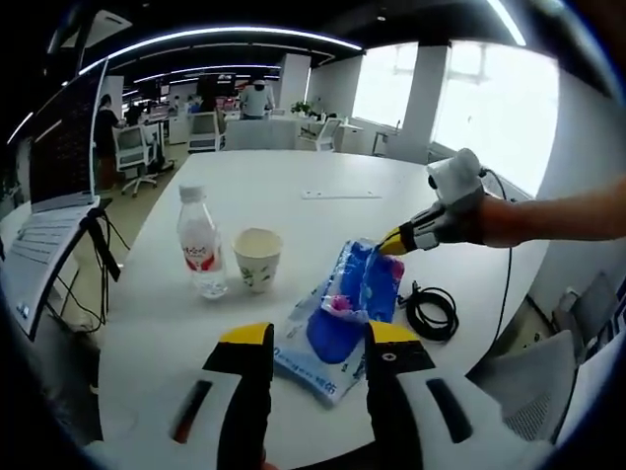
| camera depth of pixel 426,359 | 6.7 centimeters. |
| direct distance pixel 470,114–pixel 432,131 | 67.5 centimeters. |
| dist pixel 470,288 to pixel 445,169 | 31.3 centimeters. |
| measured depth of pixel 432,131 | 232.9 centimeters. |
| camera range to pixel 470,114 | 175.5 centimeters. |
| pixel 288,169 depth from viewpoint | 80.4 centimeters. |
| pixel 179,122 observed depth | 386.3 centimeters. |
